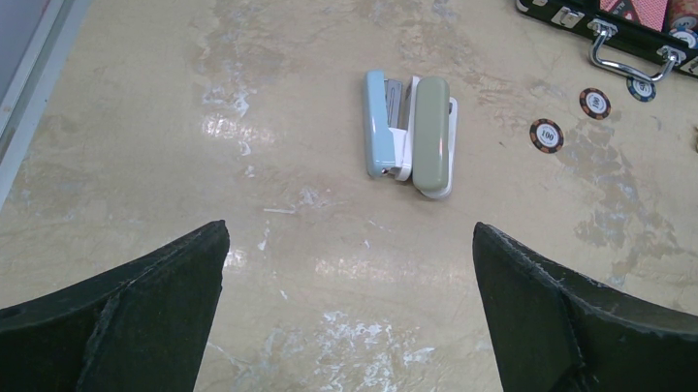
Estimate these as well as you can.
tool tip to the stapler along axis (inches) ... 8.0
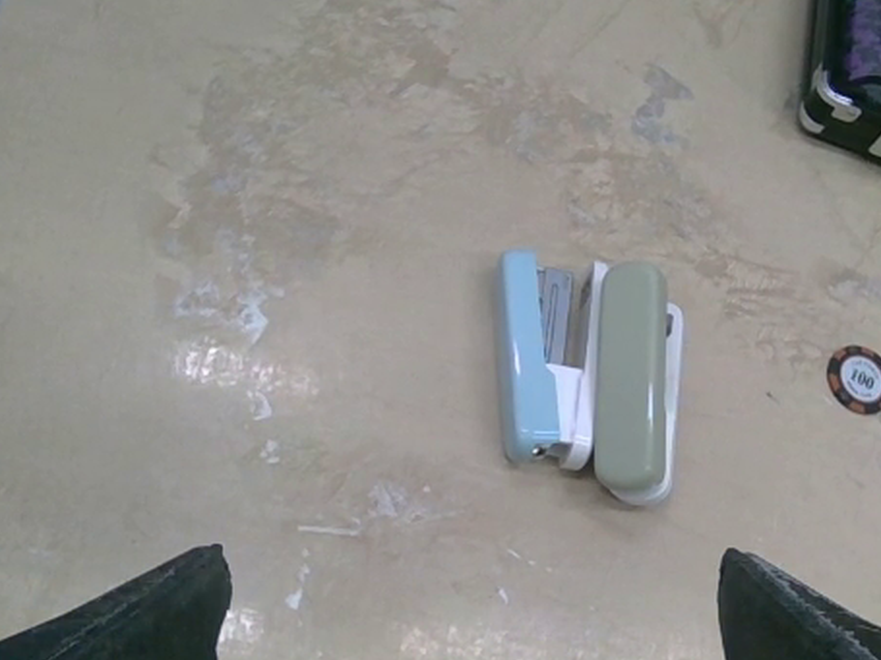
tool tip to the little blue stapler along axis (inches) ... 8.3
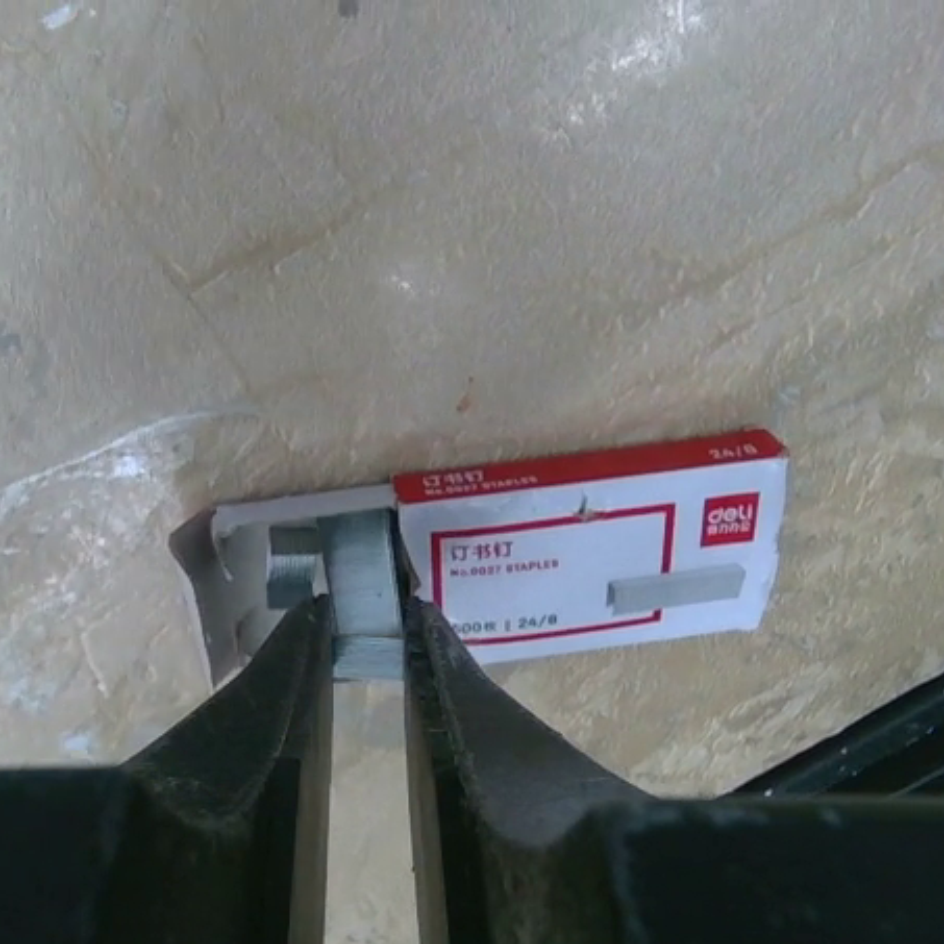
tool tip to the small red-and-white box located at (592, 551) along axis (inches) ... 0.8
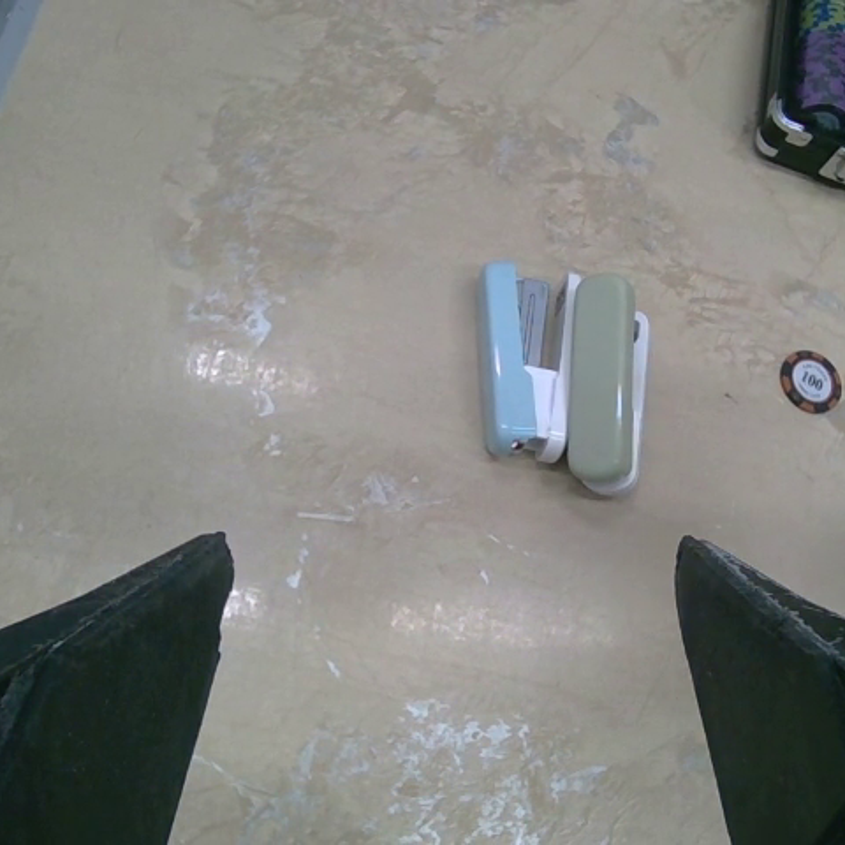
tool tip to the little blue stapler along axis (inches) ... 7.0
